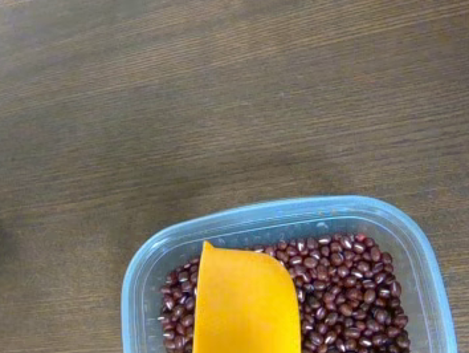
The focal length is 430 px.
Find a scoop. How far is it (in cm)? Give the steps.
Position in the image: (248, 319)
Edges: (193, 341), (300, 348)
Size in pixels = √((300 - 193)² + (348 - 341)²) = 107 px
Actual size ≈ 3.1 cm
Depth = focal length · actual size / size in pixels = 430 · 3.1 / 107 = 12.5 cm
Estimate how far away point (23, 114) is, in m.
0.370
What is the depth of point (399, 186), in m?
0.289
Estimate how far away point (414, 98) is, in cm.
30.2
